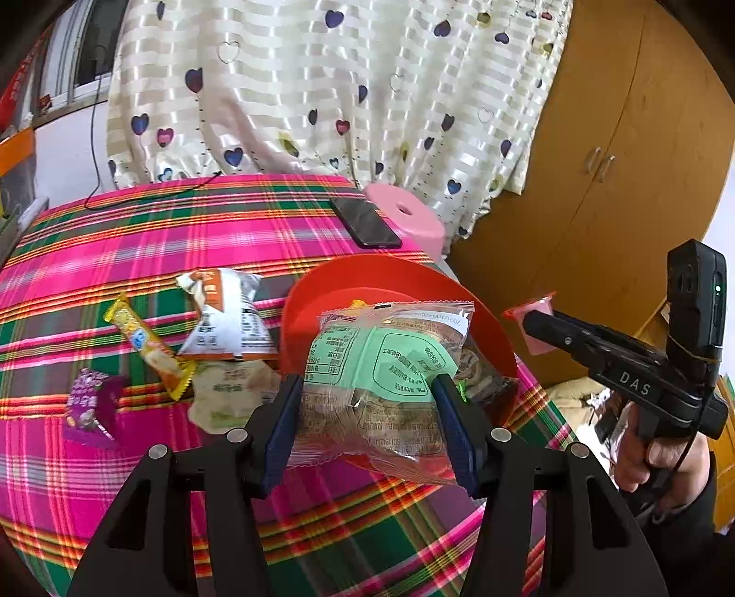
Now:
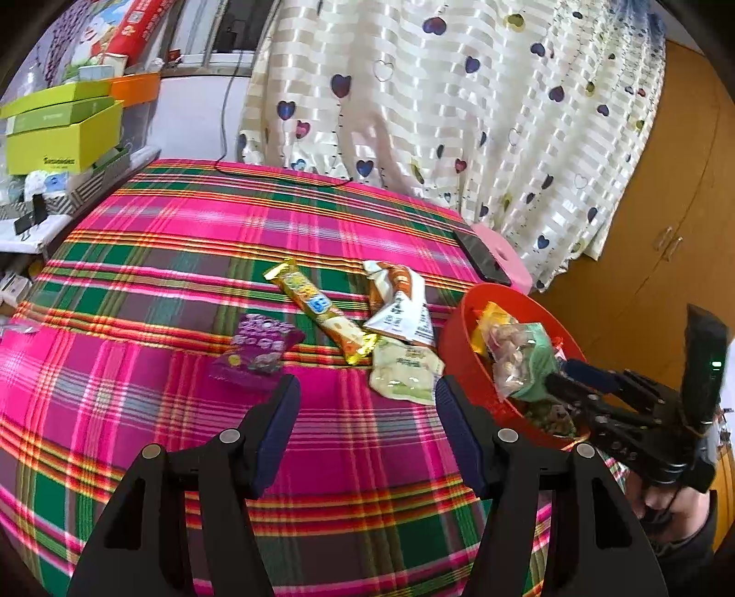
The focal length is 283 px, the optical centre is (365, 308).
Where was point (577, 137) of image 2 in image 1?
[475, 70]
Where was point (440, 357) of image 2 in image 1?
[275, 368]
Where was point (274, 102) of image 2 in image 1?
[128, 120]
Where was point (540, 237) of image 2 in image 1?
[450, 182]
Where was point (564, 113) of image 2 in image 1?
[453, 47]
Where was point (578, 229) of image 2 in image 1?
[492, 165]
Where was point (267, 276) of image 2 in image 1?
[106, 318]
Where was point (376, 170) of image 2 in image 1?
[247, 155]
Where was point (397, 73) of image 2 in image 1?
[247, 50]
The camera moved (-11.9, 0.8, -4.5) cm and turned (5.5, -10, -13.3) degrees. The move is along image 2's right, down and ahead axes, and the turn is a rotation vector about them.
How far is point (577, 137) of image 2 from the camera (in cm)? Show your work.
Match in image 1: (475, 70)
Lens distortion: too large to triangulate
Estimated depth ≈ 59.2 cm
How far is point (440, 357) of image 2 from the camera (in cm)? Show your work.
Match in image 1: (275, 368)
Lens distortion: small
Without the rotation = (275, 368) rotated by (-5.5, 10, 13.3) degrees = (311, 377)
Parallax in x = 311 − 440 = -129 px
Pixels from centre = 311 − 365 = -54 px
Depth = (focal length × move right − pixels from centre × move ahead) ÷ parallax = (283 × (-11.9) − (-54) × (-4.5)) ÷ (-129) = (-3367.7 − 243) ÷ (-129) = -3610.7 ÷ (-129) = 28.0 cm
